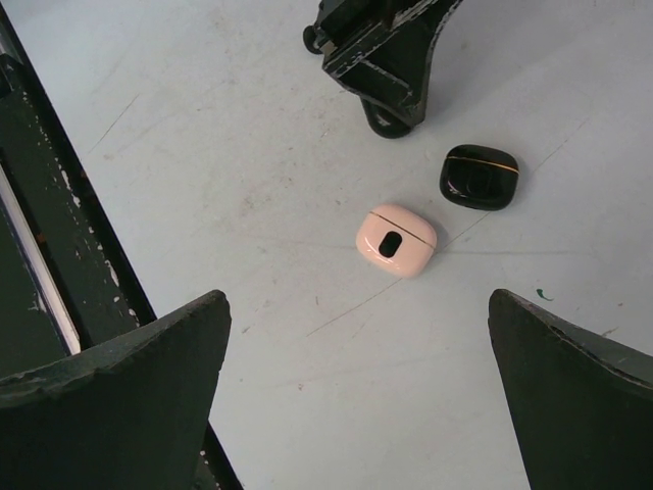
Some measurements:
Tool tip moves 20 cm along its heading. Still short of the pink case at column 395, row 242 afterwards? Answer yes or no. No.
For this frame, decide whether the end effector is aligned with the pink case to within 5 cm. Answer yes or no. No.
